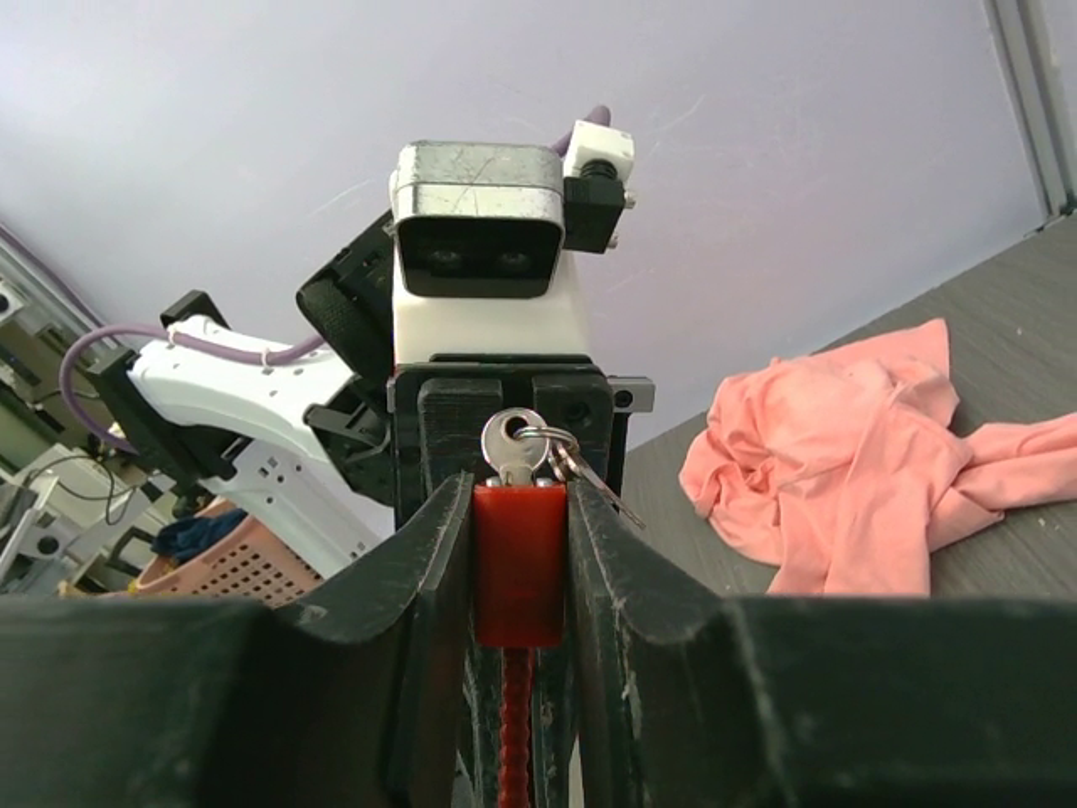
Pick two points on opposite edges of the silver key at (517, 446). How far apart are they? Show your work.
Physical span ≈ 1.5 cm
Endpoints: (482, 446), (549, 446)
Apparent span = 549 - 482 = 67 px
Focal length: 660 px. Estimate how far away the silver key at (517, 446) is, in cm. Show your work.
Distance = focal length × physical span / apparent span = 660 × 1.5 / 67 = 14.8 cm
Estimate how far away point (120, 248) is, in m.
0.771
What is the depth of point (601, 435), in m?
0.181
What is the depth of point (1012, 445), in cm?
48.2
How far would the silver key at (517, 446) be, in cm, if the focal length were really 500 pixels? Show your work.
Distance = focal length × physical span / apparent span = 500 × 1.5 / 67 = 11.2 cm
